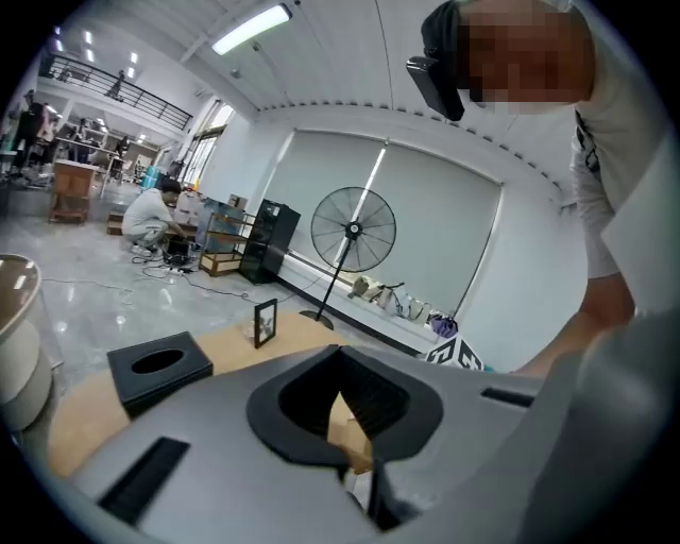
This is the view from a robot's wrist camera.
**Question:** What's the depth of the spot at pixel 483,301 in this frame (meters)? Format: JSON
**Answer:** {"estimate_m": 1.492}

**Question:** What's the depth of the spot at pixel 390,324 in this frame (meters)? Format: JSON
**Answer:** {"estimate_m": 1.813}

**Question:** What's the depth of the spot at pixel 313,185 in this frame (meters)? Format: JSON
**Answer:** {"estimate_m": 2.380}

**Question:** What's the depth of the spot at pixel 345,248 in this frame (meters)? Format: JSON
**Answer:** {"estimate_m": 1.543}

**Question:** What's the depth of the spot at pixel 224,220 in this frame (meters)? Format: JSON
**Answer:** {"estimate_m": 1.522}

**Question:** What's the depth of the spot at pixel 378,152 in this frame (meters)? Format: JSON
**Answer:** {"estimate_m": 2.076}

